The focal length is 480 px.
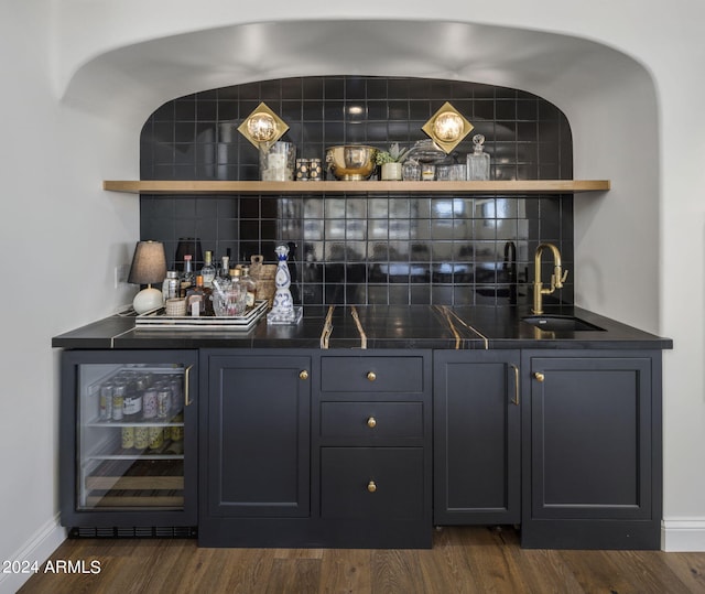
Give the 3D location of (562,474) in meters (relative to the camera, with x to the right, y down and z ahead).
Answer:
(0.79, 0.67, 1.82)

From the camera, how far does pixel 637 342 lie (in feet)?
5.82

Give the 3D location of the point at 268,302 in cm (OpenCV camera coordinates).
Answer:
(-43, 3, 244)

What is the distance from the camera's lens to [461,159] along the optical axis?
2.47 metres

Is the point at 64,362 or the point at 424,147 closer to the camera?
the point at 64,362

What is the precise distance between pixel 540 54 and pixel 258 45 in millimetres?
1204

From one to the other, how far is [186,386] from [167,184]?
0.91 meters

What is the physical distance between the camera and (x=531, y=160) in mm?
2484

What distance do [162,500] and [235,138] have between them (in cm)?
173

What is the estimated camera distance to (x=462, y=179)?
2.33 meters

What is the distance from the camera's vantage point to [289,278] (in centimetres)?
210

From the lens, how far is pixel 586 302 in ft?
7.87

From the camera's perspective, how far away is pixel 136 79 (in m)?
2.13

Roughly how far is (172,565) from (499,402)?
1.34m

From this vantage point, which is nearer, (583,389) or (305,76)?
(583,389)

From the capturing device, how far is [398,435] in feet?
5.93

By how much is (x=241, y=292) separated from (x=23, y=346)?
79 centimetres

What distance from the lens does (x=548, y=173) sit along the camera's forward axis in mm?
2484

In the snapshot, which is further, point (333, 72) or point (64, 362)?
point (333, 72)

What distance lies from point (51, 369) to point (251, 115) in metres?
1.48

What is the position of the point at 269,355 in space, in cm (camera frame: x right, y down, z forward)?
(-31, 22, 179)
